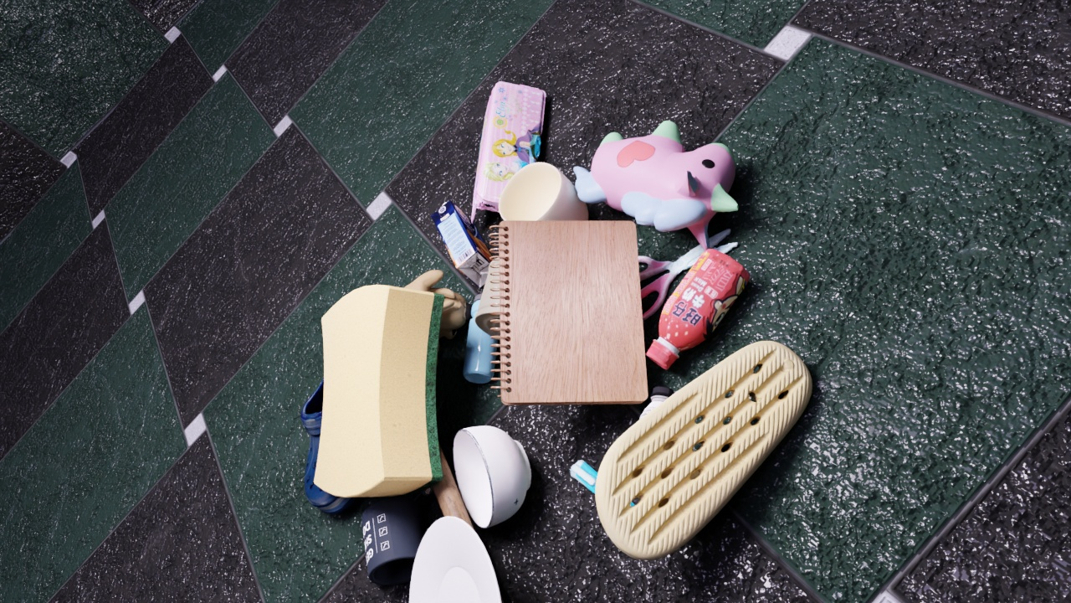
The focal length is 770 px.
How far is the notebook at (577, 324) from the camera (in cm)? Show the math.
Opposite edges: (567, 221), (567, 404)
Actual size across the line of sight ≈ 20.5 cm
Apparent size = 404 - 221 = 183 px
Distance from the camera = focal length · actual size / apparent size = 770 · 20.5 / 183 = 86.3 cm
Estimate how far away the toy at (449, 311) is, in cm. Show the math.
Opposite edges: (421, 274), (460, 328)
Actual size across the line of sight ≈ 9.2 cm
Apparent size = √((460 - 421)² + (328 - 274)²) = 67 px
Distance from the camera = focal length · actual size / apparent size = 770 · 9.2 / 67 = 105.7 cm
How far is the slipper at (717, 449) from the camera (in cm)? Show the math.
Opposite edges: (608, 536), (794, 351)
Actual size across the line of sight ≈ 25.8 cm
Apparent size = √((794 - 608)² + (536 - 351)²) = 262 px
Distance from the camera = focal length · actual size / apparent size = 770 · 25.8 / 262 = 75.8 cm
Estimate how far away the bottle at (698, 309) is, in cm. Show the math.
Opposite edges: (732, 258), (655, 363)
Actual size across the line of sight ≈ 14.3 cm
Apparent size = √((732 - 655)² + (363 - 258)²) = 130 px
Distance from the camera = focal length · actual size / apparent size = 770 · 14.3 / 130 = 84.7 cm
